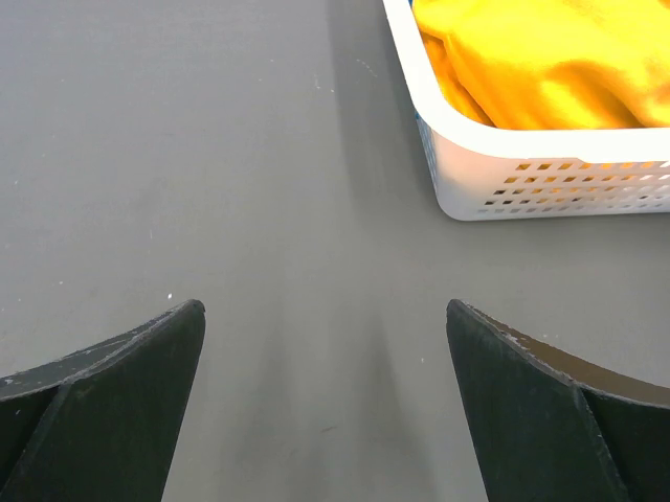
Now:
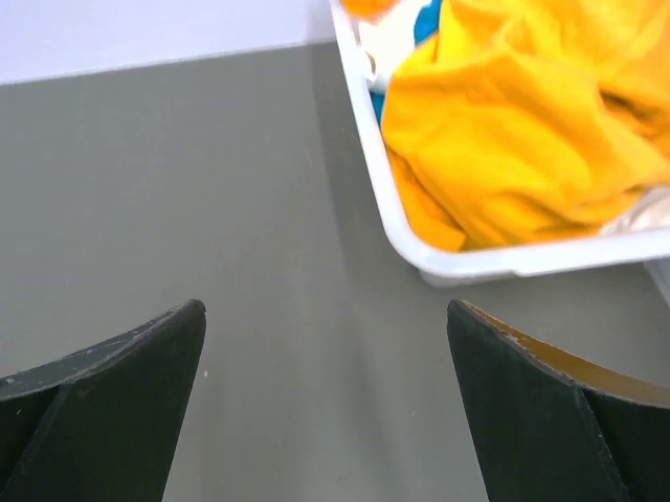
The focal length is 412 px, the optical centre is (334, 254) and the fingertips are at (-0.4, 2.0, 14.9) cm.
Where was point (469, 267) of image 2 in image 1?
[522, 146]
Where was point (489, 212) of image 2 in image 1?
[542, 101]
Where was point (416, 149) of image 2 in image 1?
[455, 22]
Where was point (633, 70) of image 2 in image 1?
out of view
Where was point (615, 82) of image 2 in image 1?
out of view
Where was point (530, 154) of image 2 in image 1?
[604, 14]
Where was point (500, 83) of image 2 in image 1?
out of view
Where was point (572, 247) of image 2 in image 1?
[653, 135]
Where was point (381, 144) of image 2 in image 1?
[413, 21]
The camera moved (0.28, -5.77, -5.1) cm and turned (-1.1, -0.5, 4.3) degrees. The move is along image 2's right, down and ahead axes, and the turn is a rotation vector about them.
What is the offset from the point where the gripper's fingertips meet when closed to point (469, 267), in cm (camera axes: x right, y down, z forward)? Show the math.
Match in image 1: (522, 146)
Lens distortion: small
Without the rotation = (522, 146) rotated by (1.1, 0.5, -4.3) degrees = (518, 123)
Parallax in y = 123 - 267 = -144 px
Pixels from centre = 123 - 254 = -131 px
Depth = (focal length · move down - pixels from centre · move ahead) / parallax = (412 · (-5.77) - (-131) · (-5.1)) / (-144) = (-2377.24 - 668.1) / (-144) = -3045.34 / (-144) = 21.1 cm
Right of the camera = (x - centre x) · depth / focal length = (469 - 334) · 21.1 / 412 = 6.9 cm
Down from the camera = (y - centre y) · depth / focal length = (267 - 254) · 21.1 / 412 = 0.7 cm
Offset = (right, down, depth) - fingertips = (6.9, 0.7, 21.1) - (-0.4, 2.0, 14.9) = (7.3, -1.3, 6.2) cm
Between the fingers? no
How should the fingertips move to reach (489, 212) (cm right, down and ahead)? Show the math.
Match in image 1: (542, 101)
Lens distortion: small
Without the rotation = (542, 101) rotated by (1.1, 0.5, -4.3) degrees = (536, 76)
Parallax in y = 76 - 212 = -136 px
Pixels from centre = 76 - 254 = -178 px
Depth = (focal length · move down - pixels from centre · move ahead) / parallax = (412 · (-5.77) - (-178) · (-5.1)) / (-136) = (-2377.24 - 907.8) / (-136) = -3285.04 / (-136) = 24.2 cm
Right of the camera = (x - centre x) · depth / focal length = (489 - 334) · 24.2 / 412 = 9.1 cm
Down from the camera = (y - centre y) · depth / focal length = (212 - 254) · 24.2 / 412 = -2.5 cm
Offset = (right, down, depth) - fingertips = (9.1, -2.5, 24.2) - (-0.4, 2.0, 14.9) = (9.5, -4.5, 9.3) cm
Between the fingers? no
